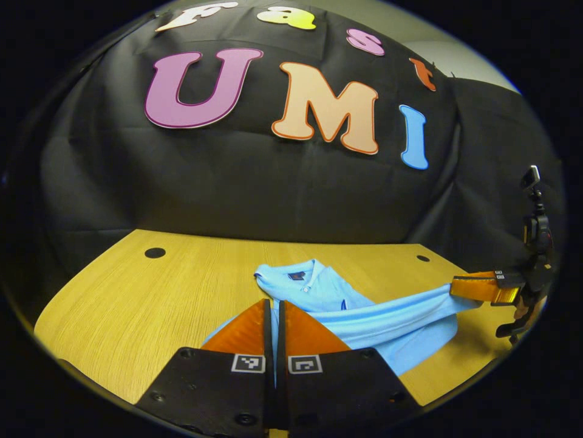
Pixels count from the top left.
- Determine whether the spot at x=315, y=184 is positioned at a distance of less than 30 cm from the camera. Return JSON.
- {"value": false}
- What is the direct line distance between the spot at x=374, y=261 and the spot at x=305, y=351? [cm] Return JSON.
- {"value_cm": 47.0}
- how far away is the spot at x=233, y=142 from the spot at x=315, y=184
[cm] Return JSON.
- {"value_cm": 24.8}
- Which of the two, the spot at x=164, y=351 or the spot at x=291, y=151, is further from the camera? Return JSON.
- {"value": "spot at x=291, y=151"}
